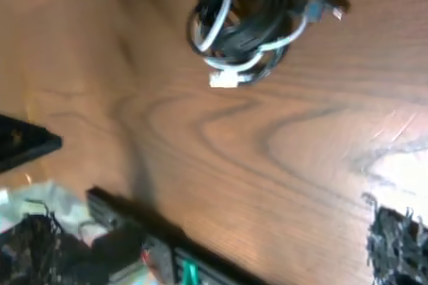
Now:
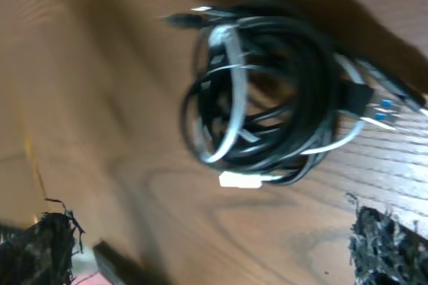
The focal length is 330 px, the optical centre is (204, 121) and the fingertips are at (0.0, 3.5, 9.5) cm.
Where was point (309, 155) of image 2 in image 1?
[270, 51]
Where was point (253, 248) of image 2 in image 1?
[228, 151]
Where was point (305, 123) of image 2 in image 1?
[264, 14]
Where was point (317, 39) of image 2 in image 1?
out of view
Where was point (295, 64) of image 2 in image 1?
out of view
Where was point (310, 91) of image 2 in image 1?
out of view
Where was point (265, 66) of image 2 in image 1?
out of view
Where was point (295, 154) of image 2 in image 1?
[259, 45]
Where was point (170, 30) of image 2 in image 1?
out of view
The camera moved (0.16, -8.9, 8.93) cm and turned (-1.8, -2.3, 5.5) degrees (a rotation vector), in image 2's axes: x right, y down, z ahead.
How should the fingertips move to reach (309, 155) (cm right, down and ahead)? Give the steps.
Same point in image 1: (270, 51)
Lens distortion: small
Corrected for the turn = (270, 51) rotated by (1.8, 2.3, -5.5) degrees = (277, 33)
Shift in y = 33 − 155 = -122 px
Pixels from centre = 33 − 121 = -88 px
Depth = (focal length × move down − pixels from centre × move ahead) ÷ shift = (330 × (-8.9) − (-88) × 8.93) ÷ (-122) = (-2937 − (-785.84)) ÷ (-122) = -2151.16 ÷ (-122) = 17.6 cm
Right of the camera = (x − centre x) × depth ÷ focal length = (309 − 204) × 17.6 ÷ 330 = 5.6 cm
Down from the camera = (y − centre y) × depth ÷ focal length = (155 − 121) × 17.6 ÷ 330 = 1.8 cm
From the fingertips = (right, down, depth) − fingertips = (5.6, 1.8, 17.6) − (0.0, 3.5, 9.5) = (5.6, -1.7, 8.1) cm
Between the fingers? no
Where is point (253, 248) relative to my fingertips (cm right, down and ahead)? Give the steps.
Same point in image 1: (228, 151)
Lens distortion: small
Corrected for the turn = (228, 151) rotated by (1.8, 2.3, -5.5) degrees = (244, 138)
Shift in y = 138 − 248 = -110 px
Pixels from centre = 138 − 121 = 17 px
Depth = (focal length × move down − pixels from centre × move ahead) ÷ shift = (330 × (-8.9) − 17 × 8.93) ÷ (-110) = (-2937 − 151.81) ÷ (-110) = -3088.81 ÷ (-110) = 28.1 cm
Right of the camera = (x − centre x) × depth ÷ focal length = (253 − 204) × 28.1 ÷ 330 = 4.2 cm
Down from the camera = (y − centre y) × depth ÷ focal length = (248 − 121) × 28.1 ÷ 330 = 10.8 cm
From the fingertips = (right, down, depth) − fingertips = (4.2, 10.8, 28.1) − (0.0, 3.5, 9.5) = (4.2, 7.3, 18.6) cm
Between the fingers? no
